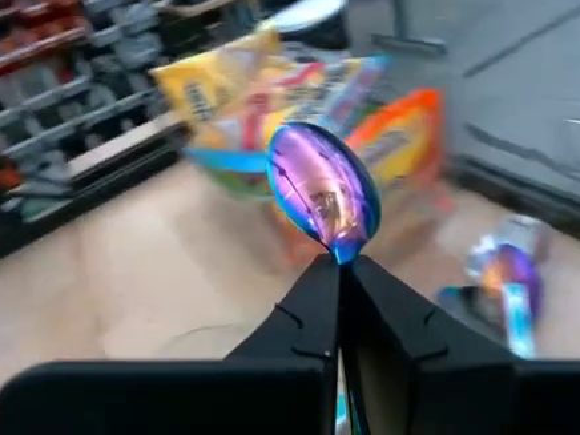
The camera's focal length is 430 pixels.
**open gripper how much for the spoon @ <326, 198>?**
~2.6 cm.

